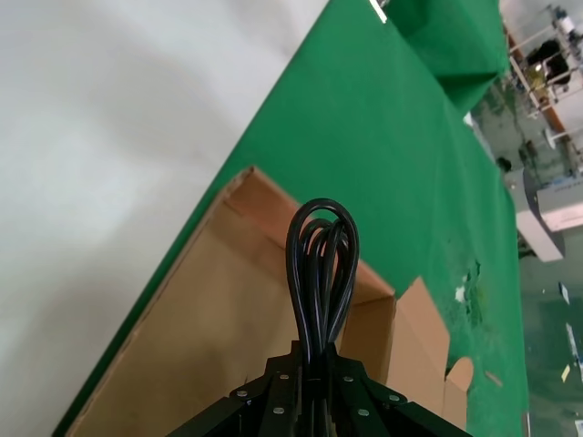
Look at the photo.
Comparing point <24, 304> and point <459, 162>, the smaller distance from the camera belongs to point <24, 304>.
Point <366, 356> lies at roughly 0.305 metres from the camera.
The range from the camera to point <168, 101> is 0.285 metres.
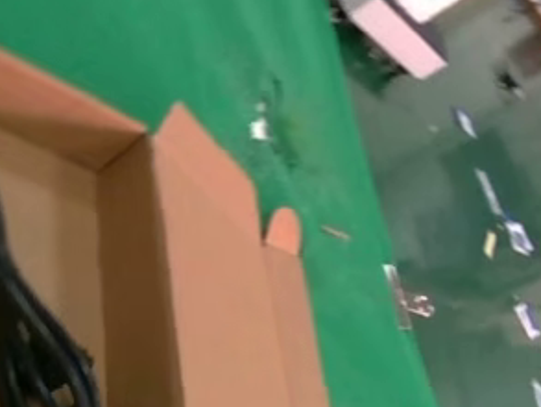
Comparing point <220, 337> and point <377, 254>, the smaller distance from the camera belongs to point <220, 337>.
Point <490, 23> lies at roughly 5.817 metres from the camera.
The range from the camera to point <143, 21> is 0.624 metres.
